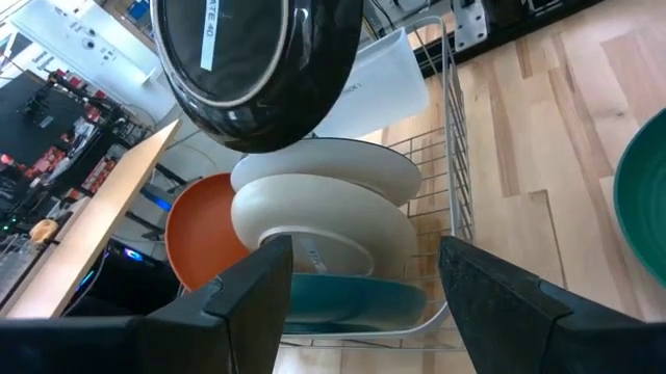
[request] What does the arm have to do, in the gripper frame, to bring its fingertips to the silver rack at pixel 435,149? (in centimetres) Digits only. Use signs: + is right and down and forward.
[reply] 12.7, 5.1, 36.6
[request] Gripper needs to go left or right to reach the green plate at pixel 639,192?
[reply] right
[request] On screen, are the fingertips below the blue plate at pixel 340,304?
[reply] no
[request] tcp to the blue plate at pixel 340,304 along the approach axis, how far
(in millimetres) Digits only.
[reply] 91
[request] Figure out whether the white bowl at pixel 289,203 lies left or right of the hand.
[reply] left
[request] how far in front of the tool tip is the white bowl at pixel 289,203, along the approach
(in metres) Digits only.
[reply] 0.170
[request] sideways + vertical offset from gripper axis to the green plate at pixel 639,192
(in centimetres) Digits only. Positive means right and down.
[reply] 25.7, 4.7
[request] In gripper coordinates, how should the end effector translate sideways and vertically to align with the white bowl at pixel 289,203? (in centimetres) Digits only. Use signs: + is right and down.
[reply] -5.0, 5.3
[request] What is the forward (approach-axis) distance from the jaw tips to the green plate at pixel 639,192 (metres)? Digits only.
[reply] 0.180
